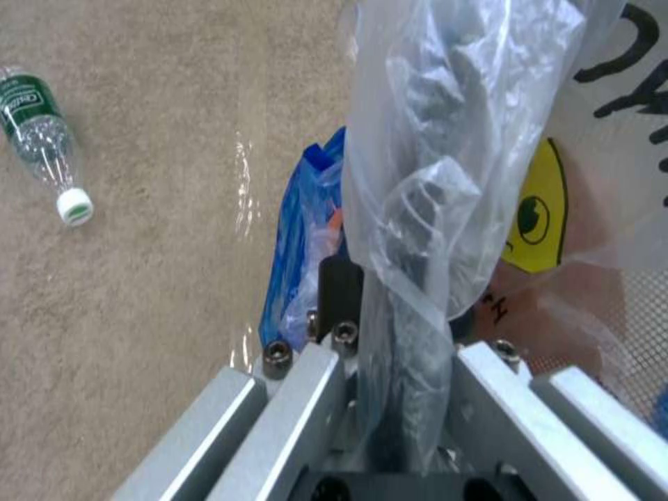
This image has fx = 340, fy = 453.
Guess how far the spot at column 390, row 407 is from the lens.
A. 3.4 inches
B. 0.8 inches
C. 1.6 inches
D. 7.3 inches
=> A
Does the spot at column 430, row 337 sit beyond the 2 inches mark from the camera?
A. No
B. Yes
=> B
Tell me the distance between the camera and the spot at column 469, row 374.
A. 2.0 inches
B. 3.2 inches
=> B
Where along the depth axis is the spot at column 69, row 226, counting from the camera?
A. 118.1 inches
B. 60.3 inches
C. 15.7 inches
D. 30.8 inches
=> C
